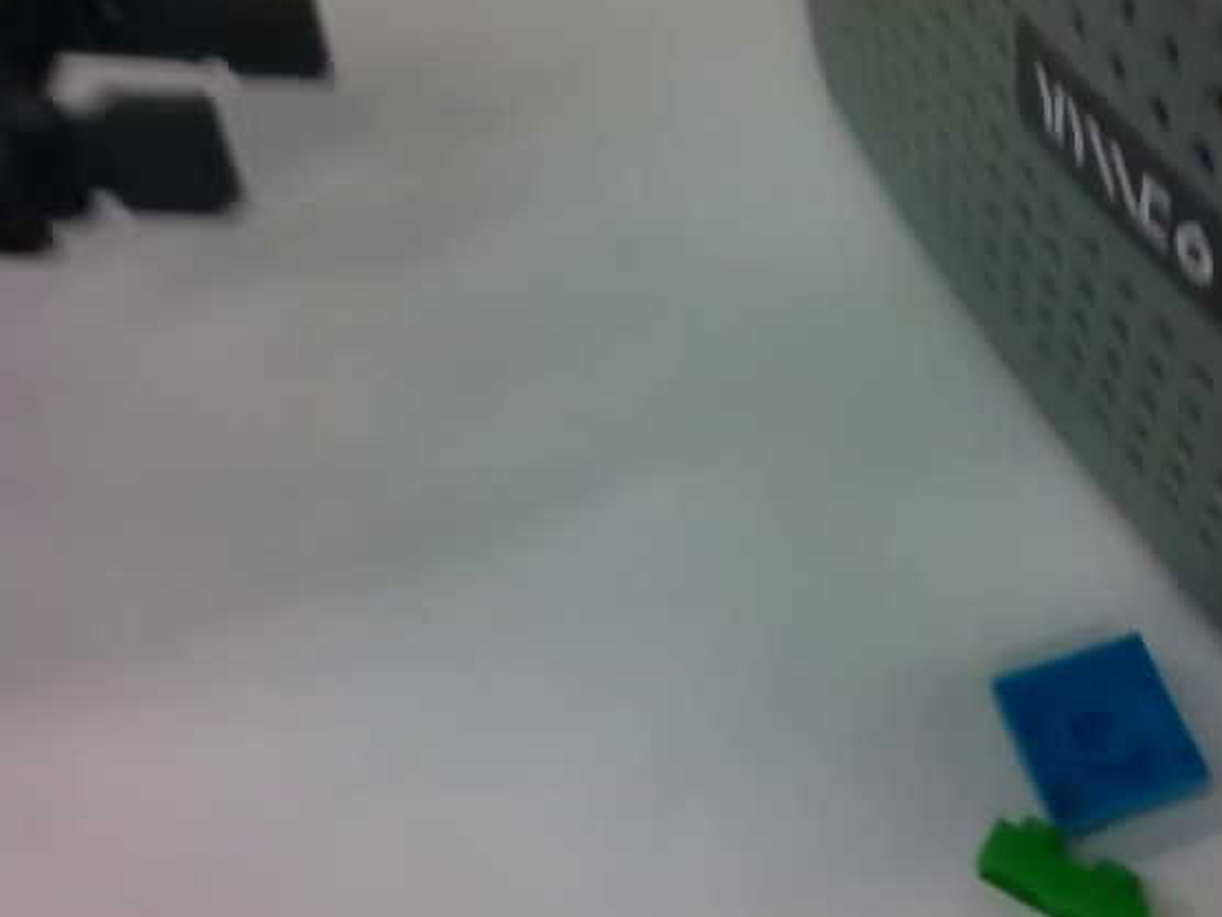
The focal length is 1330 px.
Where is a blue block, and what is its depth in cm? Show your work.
Location: (1108, 748)
Opposite edges: (1068, 658), (1134, 809)
Apparent size = sqrt((1134 - 1068)^2 + (809 - 658)^2) = 165 px
Physical size: about 3.2 cm
Distance from the camera = focal length * physical size / apparent size = 1330 * 3.2 / 165 = 25.8 cm
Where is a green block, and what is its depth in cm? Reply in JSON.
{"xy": [1093, 900], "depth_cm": 24.7}
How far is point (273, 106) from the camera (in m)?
0.413
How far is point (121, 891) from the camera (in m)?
0.304
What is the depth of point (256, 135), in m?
0.409
